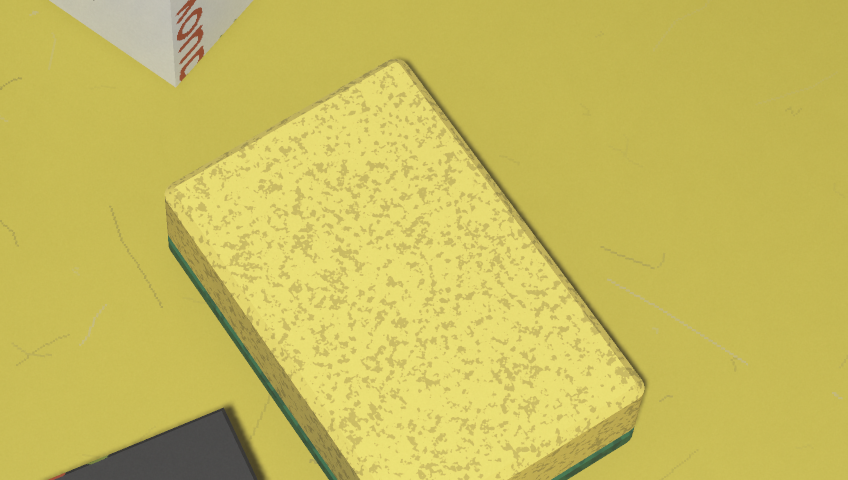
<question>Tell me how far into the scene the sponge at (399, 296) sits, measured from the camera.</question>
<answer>around 26.0in</answer>
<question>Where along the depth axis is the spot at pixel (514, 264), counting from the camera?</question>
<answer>around 26.1in</answer>
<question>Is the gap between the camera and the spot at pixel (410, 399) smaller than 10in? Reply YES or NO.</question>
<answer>NO</answer>
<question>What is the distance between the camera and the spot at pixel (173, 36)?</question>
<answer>around 27.1in</answer>
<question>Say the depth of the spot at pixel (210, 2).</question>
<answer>around 27.4in</answer>
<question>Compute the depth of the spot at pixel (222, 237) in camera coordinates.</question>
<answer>around 26.1in</answer>
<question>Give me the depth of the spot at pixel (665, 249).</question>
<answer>around 27.5in</answer>
